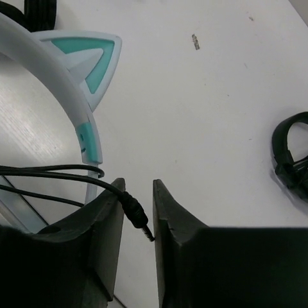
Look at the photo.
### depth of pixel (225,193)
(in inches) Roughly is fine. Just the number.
17

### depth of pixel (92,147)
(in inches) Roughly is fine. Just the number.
5

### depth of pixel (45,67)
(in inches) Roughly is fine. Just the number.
5

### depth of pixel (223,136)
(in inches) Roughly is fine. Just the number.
18

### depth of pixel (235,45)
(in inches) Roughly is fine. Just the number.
20

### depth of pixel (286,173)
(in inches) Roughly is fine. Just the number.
18

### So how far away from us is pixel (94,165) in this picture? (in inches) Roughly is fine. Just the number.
6

